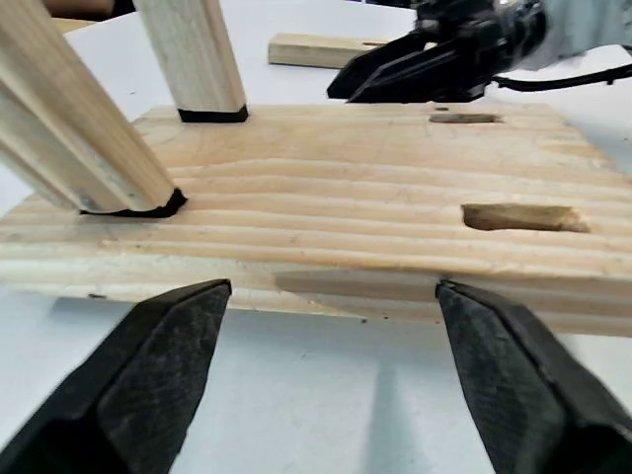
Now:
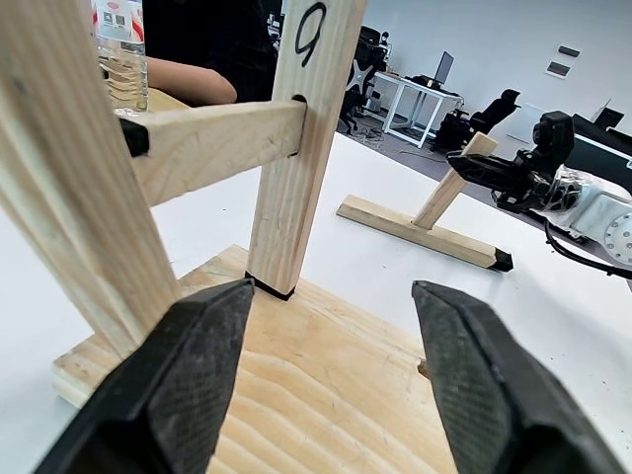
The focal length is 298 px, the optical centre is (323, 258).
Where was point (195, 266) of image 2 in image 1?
hidden
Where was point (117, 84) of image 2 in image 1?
out of view
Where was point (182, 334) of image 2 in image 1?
on the gripper
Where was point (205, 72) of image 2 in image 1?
out of view
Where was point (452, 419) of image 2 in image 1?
on the gripper
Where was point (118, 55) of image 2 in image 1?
out of view
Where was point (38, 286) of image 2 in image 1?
out of view
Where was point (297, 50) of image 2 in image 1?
out of view
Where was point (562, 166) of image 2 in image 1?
out of view
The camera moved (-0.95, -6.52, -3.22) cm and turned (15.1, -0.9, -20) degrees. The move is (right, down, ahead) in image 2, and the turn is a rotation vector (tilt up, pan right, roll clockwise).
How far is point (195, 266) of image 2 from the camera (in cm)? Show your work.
In image 1: hidden, so can't triangulate
Depth by eye ≈ 25.5 cm
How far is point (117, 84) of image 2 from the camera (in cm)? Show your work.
In image 1: out of view, so can't triangulate
Depth by eye ≈ 47.0 cm
